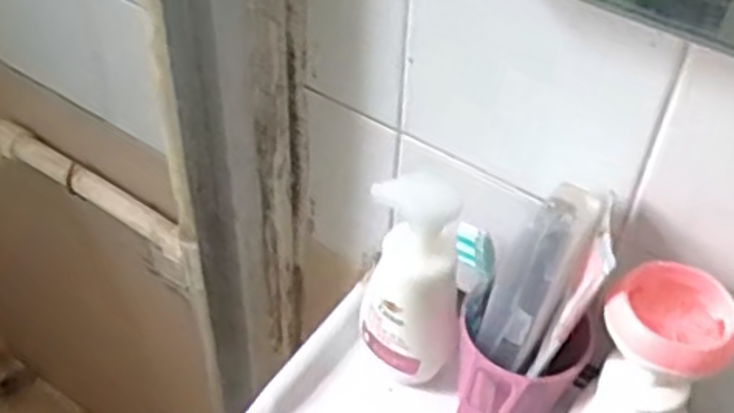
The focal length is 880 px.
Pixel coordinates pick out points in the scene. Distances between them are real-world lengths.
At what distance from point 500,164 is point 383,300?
0.113m

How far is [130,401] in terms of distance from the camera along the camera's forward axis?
1518mm

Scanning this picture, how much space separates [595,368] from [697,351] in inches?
3.52

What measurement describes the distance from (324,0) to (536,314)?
0.234m

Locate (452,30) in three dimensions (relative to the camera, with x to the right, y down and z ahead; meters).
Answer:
(0.049, -0.101, 0.503)

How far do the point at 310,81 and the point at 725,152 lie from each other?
0.274 m

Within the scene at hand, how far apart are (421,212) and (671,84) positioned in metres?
0.152

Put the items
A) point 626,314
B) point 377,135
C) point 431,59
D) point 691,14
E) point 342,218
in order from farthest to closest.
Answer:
point 342,218, point 377,135, point 431,59, point 626,314, point 691,14

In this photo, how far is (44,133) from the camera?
0.958 metres

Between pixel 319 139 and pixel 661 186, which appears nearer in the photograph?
pixel 661 186

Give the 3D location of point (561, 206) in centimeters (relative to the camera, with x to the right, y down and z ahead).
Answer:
(10.3, 0.0, 47.4)

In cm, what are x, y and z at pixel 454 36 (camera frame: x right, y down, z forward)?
(5.0, -9.8, 50.6)

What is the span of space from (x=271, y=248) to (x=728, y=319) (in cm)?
36.3

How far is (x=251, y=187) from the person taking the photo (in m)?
0.649

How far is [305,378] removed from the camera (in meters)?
0.602

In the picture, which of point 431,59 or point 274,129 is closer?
point 431,59

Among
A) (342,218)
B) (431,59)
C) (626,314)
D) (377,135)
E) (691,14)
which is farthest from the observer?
(342,218)

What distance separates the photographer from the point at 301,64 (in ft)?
1.999

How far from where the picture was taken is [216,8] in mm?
528

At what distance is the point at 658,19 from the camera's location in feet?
1.241

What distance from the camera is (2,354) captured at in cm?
154.8

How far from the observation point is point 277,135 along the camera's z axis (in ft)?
2.087

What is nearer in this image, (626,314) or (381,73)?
(626,314)
